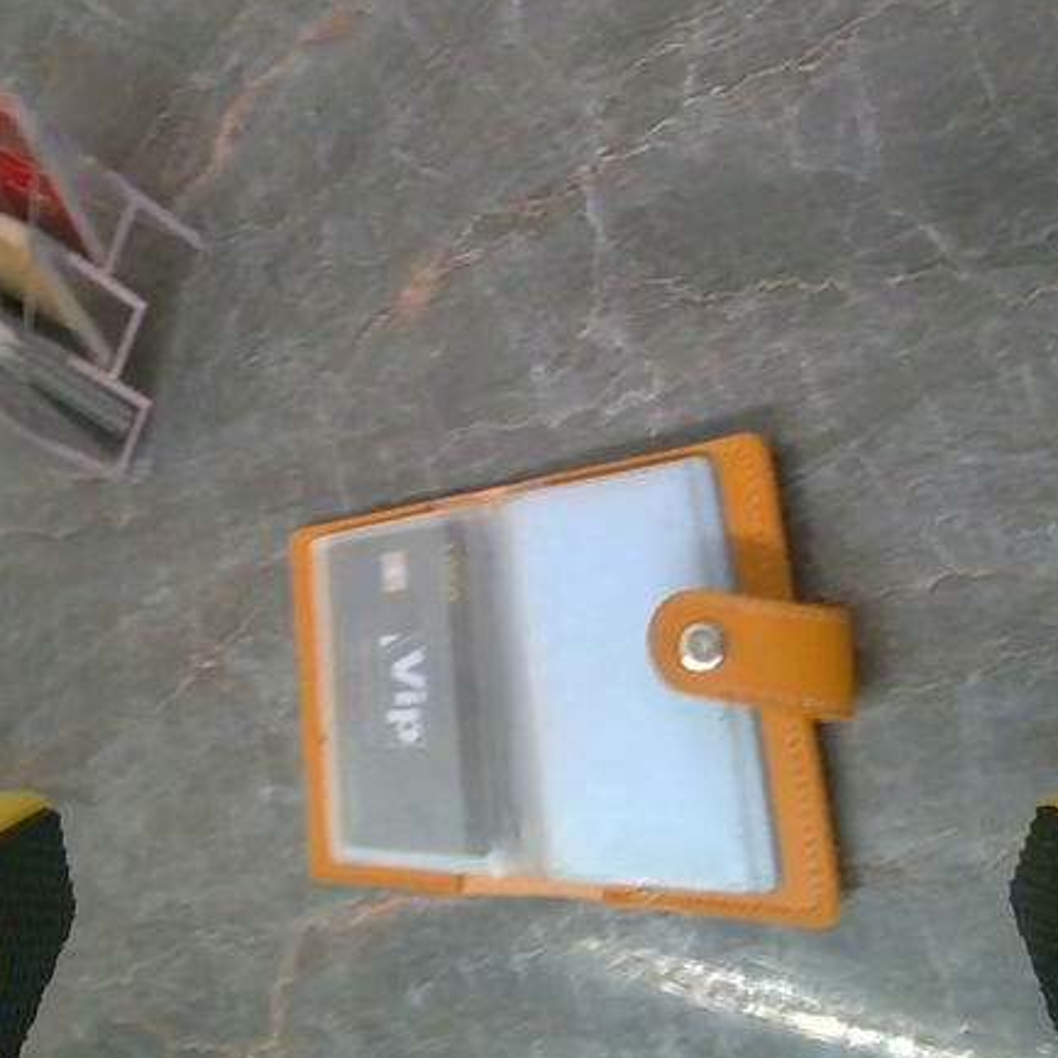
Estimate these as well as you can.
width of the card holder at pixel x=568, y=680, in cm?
It measures about 10.2 cm.
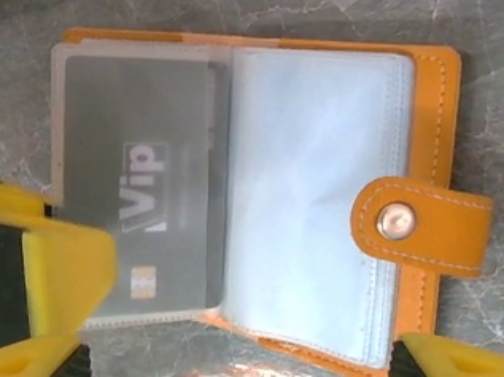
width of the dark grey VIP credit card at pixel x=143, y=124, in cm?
It measures about 5.3 cm.
